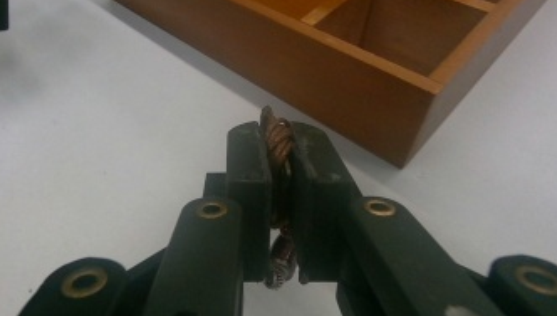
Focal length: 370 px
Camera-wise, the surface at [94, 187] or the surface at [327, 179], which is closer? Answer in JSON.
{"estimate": "surface at [327, 179]"}

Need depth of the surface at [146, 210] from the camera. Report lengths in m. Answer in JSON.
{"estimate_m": 0.167}

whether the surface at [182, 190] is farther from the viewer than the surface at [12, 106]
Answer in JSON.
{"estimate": false}

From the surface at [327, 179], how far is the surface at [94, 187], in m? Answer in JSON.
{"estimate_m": 0.140}

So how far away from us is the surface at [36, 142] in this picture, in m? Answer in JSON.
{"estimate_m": 0.192}

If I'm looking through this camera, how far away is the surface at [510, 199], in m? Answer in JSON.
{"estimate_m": 0.172}

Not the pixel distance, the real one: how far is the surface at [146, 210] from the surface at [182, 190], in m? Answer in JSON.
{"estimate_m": 0.019}

